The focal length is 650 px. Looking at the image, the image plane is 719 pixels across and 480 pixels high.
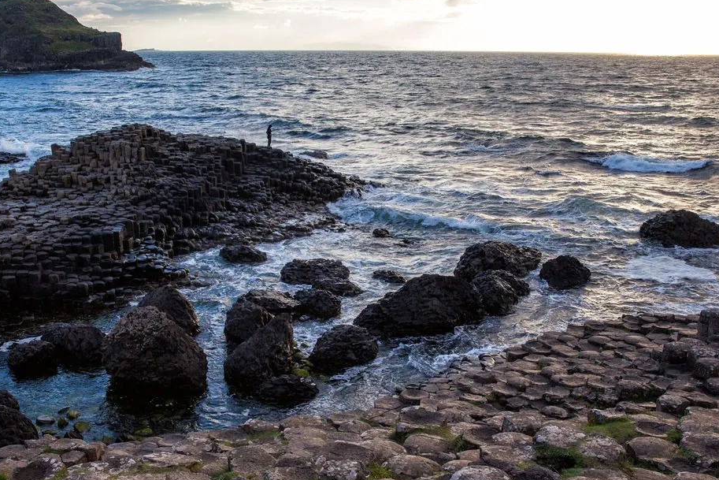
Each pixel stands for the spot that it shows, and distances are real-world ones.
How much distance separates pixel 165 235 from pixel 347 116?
40.8 meters

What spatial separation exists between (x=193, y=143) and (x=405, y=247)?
1319 cm

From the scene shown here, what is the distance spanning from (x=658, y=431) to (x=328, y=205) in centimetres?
2133

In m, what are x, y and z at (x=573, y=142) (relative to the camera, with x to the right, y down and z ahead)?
(14.23, -6.56, 44.59)

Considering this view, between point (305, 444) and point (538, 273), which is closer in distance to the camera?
point (305, 444)

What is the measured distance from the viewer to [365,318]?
15.4m

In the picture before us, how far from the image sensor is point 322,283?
1812 centimetres

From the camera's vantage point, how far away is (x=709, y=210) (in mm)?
27961

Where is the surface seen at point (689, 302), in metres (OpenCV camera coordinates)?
(8.45, 1.58, 17.58)

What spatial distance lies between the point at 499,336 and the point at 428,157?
86.7 feet

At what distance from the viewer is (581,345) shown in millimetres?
13952

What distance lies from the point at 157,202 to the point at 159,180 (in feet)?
7.02

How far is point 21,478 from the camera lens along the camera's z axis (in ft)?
23.7

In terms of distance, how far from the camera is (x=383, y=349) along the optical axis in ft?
47.5

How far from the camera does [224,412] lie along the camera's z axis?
459 inches

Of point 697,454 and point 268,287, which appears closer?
point 697,454

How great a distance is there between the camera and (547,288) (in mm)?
18446

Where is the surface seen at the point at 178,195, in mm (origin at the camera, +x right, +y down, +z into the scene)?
(-6702, -1630, 23507)

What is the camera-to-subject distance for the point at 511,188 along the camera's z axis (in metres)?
31.7

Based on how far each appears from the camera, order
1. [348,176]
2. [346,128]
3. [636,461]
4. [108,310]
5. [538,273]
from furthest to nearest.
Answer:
[346,128], [348,176], [538,273], [108,310], [636,461]

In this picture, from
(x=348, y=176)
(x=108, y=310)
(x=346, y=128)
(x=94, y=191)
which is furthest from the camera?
(x=346, y=128)

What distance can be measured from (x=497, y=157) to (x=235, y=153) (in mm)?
17539
